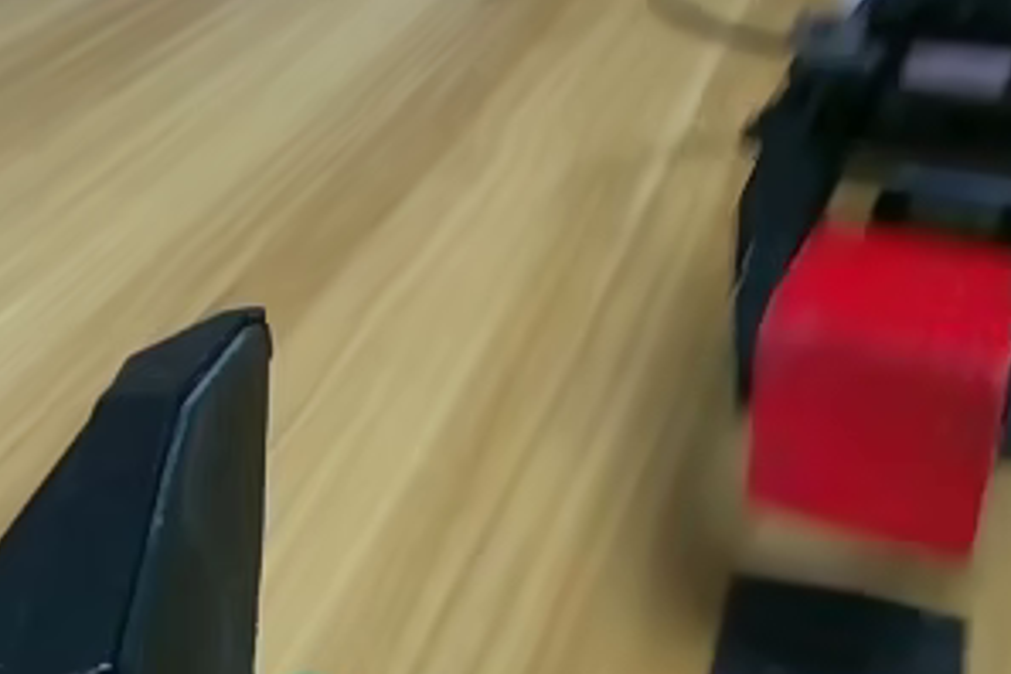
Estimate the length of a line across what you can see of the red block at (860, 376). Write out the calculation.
Actual span ≈ 3.9 cm
Endpoints: (758, 356), (1002, 406)
Span in pixels = √((1002 - 758)² + (406 - 356)²) = 249 px
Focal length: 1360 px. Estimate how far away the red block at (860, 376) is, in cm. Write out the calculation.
Depth = focal length × actual span / span in pixels = 1360 × 3.9 / 249 = 21.3 cm
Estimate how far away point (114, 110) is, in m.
0.51
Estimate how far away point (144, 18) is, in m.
0.59
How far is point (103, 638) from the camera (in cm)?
7.5
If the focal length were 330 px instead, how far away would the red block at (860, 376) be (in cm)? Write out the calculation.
Depth = focal length × actual span / span in pixels = 330 × 3.9 / 249 = 5.2 cm
